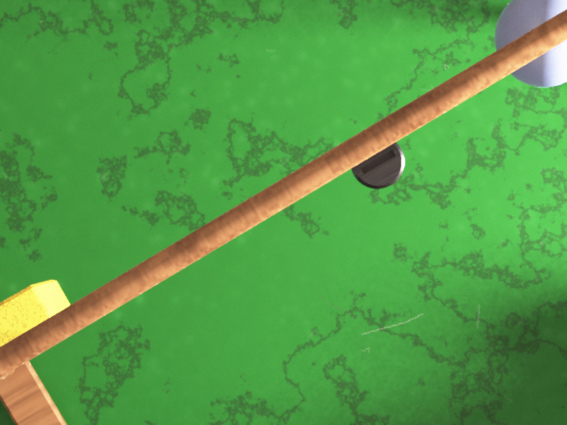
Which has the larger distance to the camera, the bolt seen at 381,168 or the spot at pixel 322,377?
spot at pixel 322,377
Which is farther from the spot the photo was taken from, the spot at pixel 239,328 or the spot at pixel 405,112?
spot at pixel 239,328
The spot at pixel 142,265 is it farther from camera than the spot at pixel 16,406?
no
